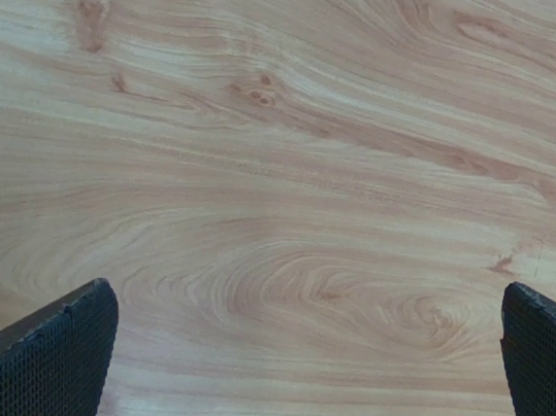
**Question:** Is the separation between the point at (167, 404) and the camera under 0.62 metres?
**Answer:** yes

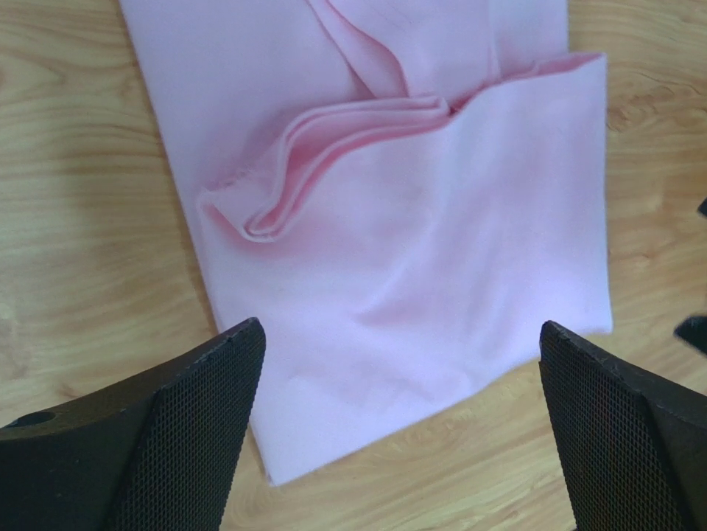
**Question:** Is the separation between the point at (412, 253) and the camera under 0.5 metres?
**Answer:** yes

